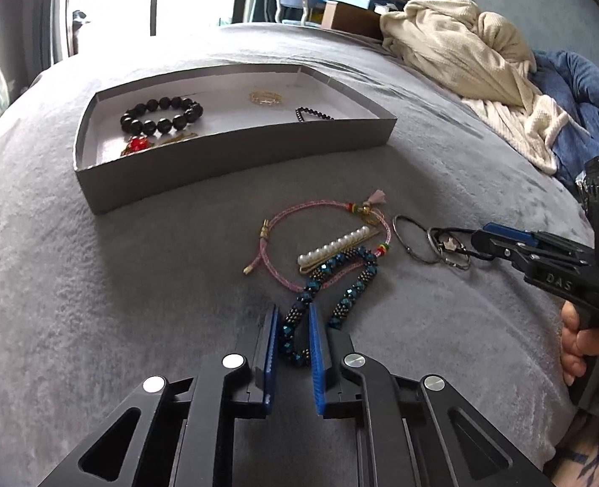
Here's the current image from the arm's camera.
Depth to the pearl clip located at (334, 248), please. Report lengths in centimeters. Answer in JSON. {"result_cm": 14.8}
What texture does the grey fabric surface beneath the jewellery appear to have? Soft and velvety
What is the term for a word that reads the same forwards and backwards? Such a word is called a palindrome.
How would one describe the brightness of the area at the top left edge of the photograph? Very bright and overexposed
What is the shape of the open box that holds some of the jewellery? The open box is rectangular and shallow.
